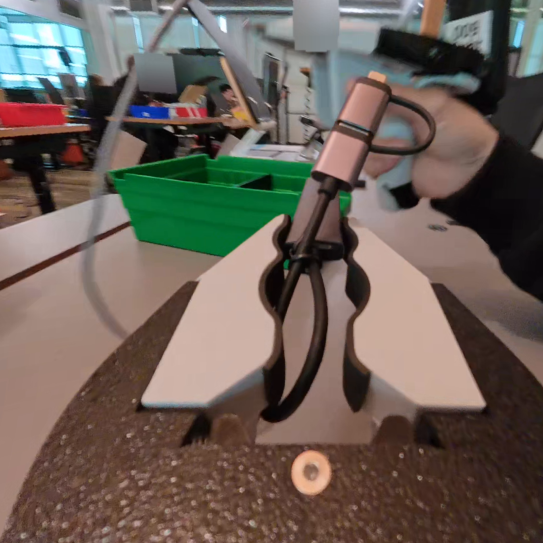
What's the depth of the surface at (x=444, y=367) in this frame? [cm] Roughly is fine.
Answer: about 7 cm
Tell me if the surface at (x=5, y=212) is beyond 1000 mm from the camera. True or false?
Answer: true
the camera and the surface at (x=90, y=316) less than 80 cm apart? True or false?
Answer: true
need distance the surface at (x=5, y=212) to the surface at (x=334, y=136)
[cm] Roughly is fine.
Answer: about 378 cm
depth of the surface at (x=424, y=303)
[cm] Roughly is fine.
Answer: about 8 cm
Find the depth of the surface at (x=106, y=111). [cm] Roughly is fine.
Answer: about 343 cm
